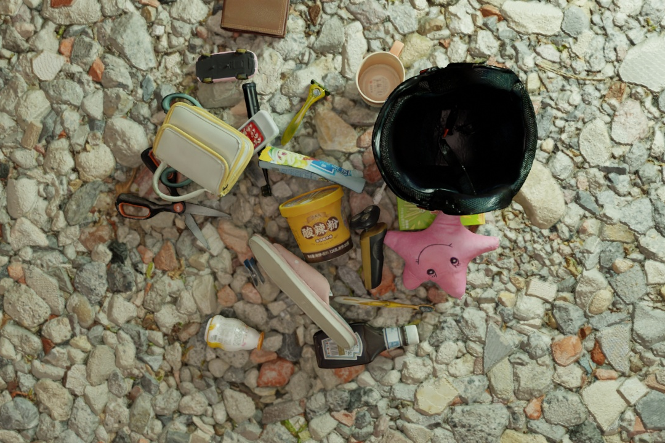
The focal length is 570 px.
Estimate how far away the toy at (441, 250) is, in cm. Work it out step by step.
Edge pixels: (383, 242), (499, 242)
Real size across the view ~ 20.8 cm
Size in pixels = 499 - 383 = 116 px
Distance = focal length * real size / size in pixels = 570 * 20.8 / 116 = 102.2 cm
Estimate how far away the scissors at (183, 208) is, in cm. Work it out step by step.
Edge pixels: (118, 195), (210, 248)
Real size across the view ~ 20.3 cm
Size in pixels = sqrt((210 - 118)**2 + (248 - 195)**2) = 106 px
Distance = focal length * real size / size in pixels = 570 * 20.3 / 106 = 109.2 cm
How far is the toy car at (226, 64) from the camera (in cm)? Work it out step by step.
Edge pixels: (195, 68), (257, 63)
Real size across the view ~ 11.5 cm
Size in pixels = sqrt((257 - 195)**2 + (68 - 63)**2) = 62 px
Distance = focal length * real size / size in pixels = 570 * 11.5 / 62 = 105.7 cm
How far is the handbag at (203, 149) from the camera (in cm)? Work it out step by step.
Edge pixels: (161, 125), (243, 171)
Real size across the view ~ 16.9 cm
Size in pixels = sqrt((243 - 161)**2 + (171 - 125)**2) = 94 px
Distance = focal length * real size / size in pixels = 570 * 16.9 / 94 = 102.5 cm
